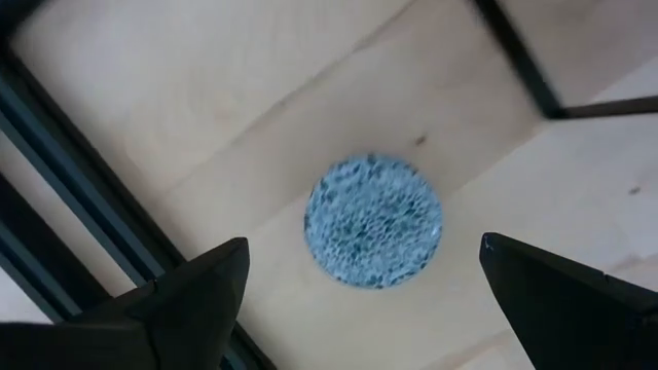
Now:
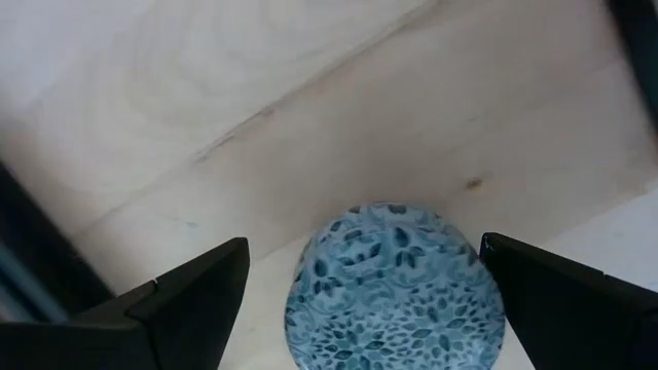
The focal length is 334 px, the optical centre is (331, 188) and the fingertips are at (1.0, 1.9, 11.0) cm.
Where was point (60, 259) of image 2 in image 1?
[141, 222]
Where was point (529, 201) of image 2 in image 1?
[459, 149]
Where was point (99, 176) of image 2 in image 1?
[168, 160]
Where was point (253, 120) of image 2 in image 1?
[272, 110]
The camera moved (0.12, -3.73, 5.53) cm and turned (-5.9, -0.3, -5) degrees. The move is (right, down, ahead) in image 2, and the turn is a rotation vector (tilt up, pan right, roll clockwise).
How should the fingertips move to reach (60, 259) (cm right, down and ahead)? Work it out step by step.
Same point in image 1: (141, 222)
Lens distortion: small
With the camera's turn undone = (141, 222) rotated by (5.9, 0.3, 5) degrees = (143, 171)
Shift in y = 171 - 259 = -88 px
Pixels from centre = 171 - 188 = -17 px
Depth = (focal length · move down - pixels from centre · move ahead) / shift = (334 · (-3.73) - (-17) · 5.53) / (-88) = (-1245.82 - (-94.01)) / (-88) = -1151.81 / (-88) = 13.1 cm
Right of the camera ≈ -10.8 cm
Down from the camera ≈ 2.9 cm
Offset = (right, down, depth) - fingertips = (-10.8, 2.9, 13.1) - (1.0, 1.9, 11.0) = (-11.8, 1.0, 2.1) cm
Would the fingertips close on that exact spot? no
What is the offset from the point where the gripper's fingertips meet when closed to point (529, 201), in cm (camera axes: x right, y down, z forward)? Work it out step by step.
Same point in image 1: (459, 149)
Lens distortion: small
With the camera's turn undone = (459, 149) rotated by (5.9, 0.3, 5) degrees = (468, 125)
Shift in y = 125 - 201 = -76 px
Pixels from centre = 125 - 188 = -63 px
Depth = (focal length · move down - pixels from centre · move ahead) / shift = (334 · (-3.73) - (-63) · 5.53) / (-76) = (-1245.82 - (-348.39)) / (-76) = -897.43 / (-76) = 11.8 cm
Right of the camera = (x - centre x) · depth / focal length = (529 - 331) · 11.8 / 334 = 7.0 cm
Down from the camera = (y - centre y) · depth / focal length = (201 - 188) · 11.8 / 334 = 0.5 cm
Offset = (right, down, depth) - fingertips = (7.0, 0.5, 11.8) - (1.0, 1.9, 11.0) = (6.0, -1.4, 0.8) cm
Would the fingertips close on that exact spot? no
